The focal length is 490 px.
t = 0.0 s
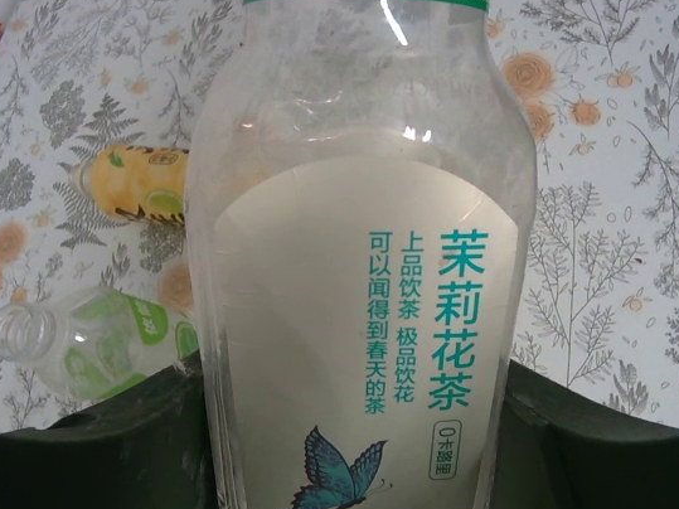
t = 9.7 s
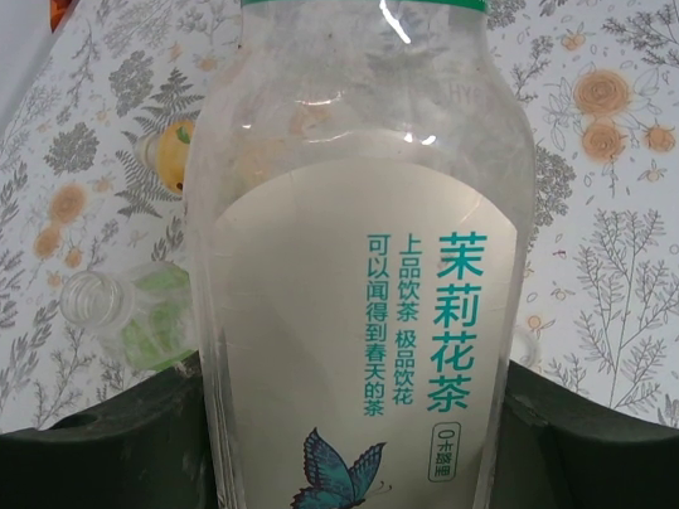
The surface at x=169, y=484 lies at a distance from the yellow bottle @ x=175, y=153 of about 35 cm.
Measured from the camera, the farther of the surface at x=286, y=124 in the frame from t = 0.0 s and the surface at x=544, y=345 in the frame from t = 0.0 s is the surface at x=544, y=345 in the frame from t = 0.0 s.
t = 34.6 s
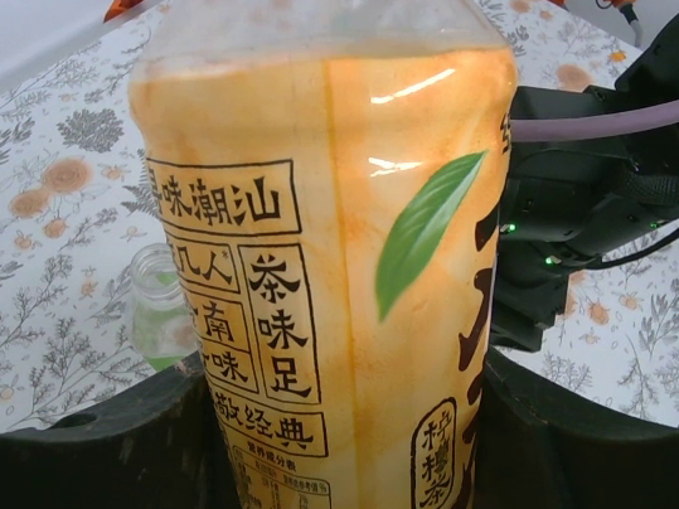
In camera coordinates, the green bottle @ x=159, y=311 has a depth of 34 cm.
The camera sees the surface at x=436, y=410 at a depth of 9 cm.
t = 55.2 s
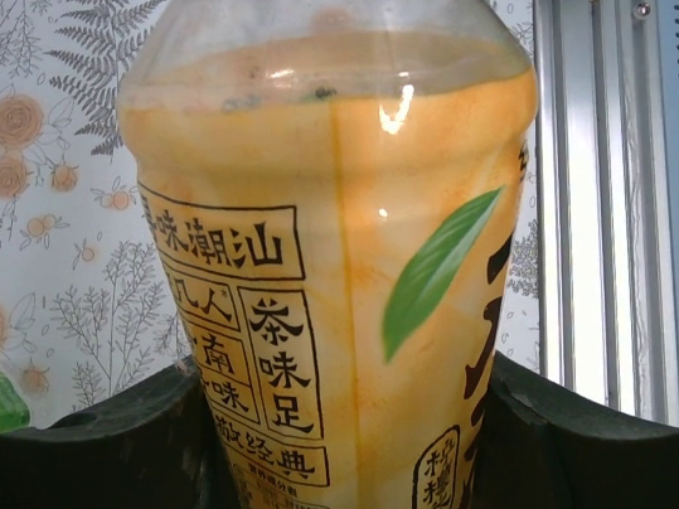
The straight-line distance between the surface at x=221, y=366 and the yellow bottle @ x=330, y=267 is 3 cm.
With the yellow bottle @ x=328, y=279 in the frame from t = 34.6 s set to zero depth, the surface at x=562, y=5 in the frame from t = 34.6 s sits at 68 cm.
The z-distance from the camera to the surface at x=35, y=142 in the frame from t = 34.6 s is 48 cm.
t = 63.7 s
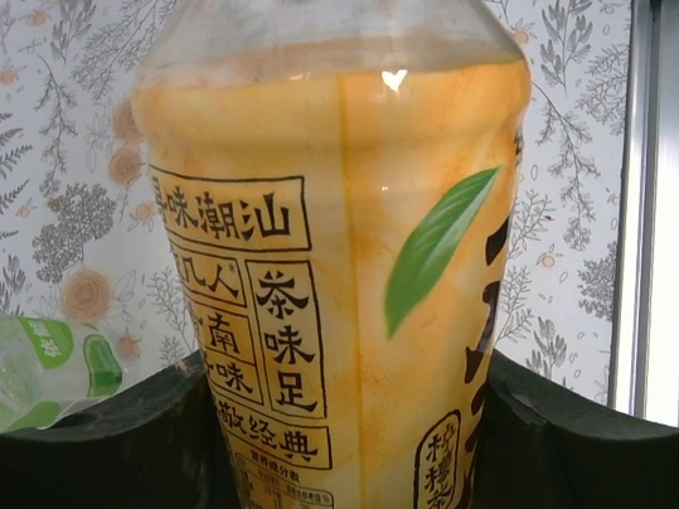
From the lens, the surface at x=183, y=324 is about 36 cm away.
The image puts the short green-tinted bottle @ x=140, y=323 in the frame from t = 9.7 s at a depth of 27 cm.
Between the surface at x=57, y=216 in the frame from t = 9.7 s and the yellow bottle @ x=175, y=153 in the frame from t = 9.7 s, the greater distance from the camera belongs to the surface at x=57, y=216 in the frame from t = 9.7 s.
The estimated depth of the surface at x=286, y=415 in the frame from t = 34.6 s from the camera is 9 cm.
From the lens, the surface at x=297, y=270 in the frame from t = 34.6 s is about 8 cm away.
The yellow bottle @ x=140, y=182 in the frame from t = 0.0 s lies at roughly 37 cm from the camera.
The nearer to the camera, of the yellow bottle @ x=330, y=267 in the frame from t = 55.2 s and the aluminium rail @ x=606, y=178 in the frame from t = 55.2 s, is the yellow bottle.
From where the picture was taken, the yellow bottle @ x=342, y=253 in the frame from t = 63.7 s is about 6 cm away.
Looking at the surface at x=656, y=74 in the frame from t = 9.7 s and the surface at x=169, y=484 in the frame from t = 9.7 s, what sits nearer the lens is the surface at x=169, y=484 in the frame from t = 9.7 s.
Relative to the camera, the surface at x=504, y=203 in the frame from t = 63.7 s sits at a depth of 7 cm.
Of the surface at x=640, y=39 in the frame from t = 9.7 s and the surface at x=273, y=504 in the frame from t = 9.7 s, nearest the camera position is the surface at x=273, y=504 in the frame from t = 9.7 s.
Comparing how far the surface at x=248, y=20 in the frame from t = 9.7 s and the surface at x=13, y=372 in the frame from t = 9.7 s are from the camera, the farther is the surface at x=13, y=372 in the frame from t = 9.7 s.
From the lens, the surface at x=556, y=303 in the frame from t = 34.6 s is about 33 cm away.
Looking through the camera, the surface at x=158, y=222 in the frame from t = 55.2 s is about 7 cm away.
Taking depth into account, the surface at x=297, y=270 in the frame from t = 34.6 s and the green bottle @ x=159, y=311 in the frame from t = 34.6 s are 29 cm apart.
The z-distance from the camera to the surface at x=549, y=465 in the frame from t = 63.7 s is 7 cm.
